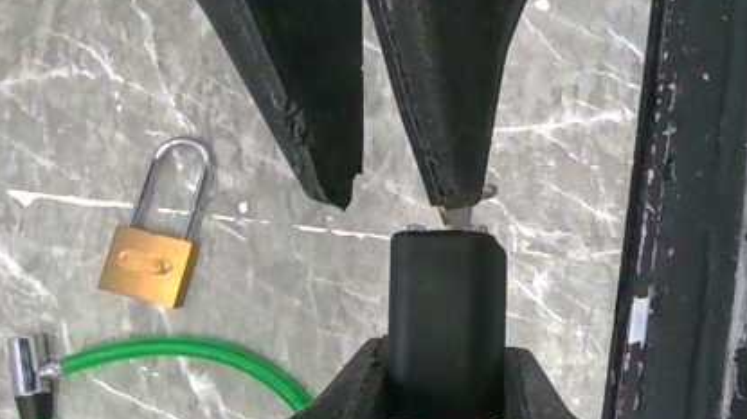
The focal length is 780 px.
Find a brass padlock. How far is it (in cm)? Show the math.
Pixel: (148, 270)
Edge pixels: (139, 298), (185, 137)
Size in pixels = √((185 − 139)² + (298 − 137)²) = 167 px
Physical size ≈ 11.6 cm
Depth = focal length × physical size ÷ size in pixels = 780 × 11.6 ÷ 167 = 54.2 cm
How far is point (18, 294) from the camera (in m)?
0.535
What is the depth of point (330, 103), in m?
0.135
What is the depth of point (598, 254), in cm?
49.7
